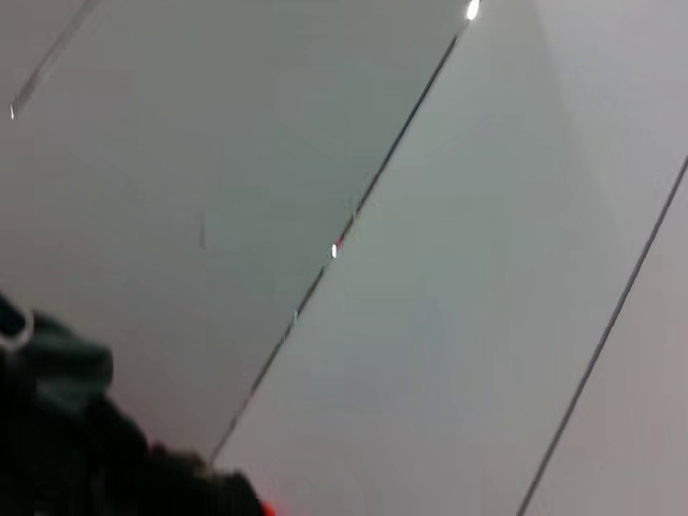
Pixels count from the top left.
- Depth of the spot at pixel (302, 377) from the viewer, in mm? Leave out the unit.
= 755
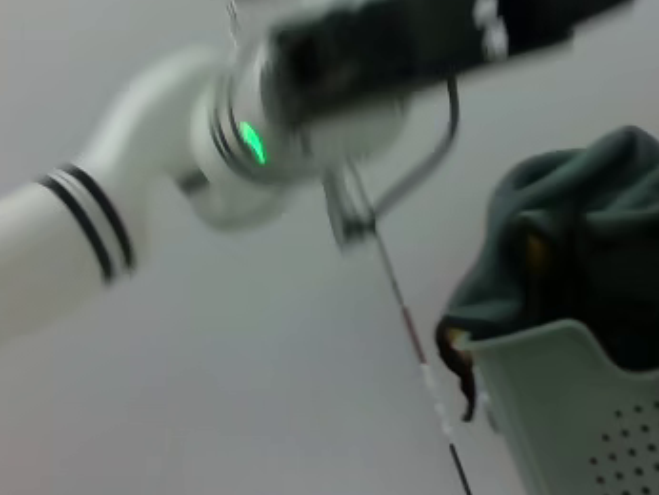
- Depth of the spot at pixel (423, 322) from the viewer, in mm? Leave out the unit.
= 823
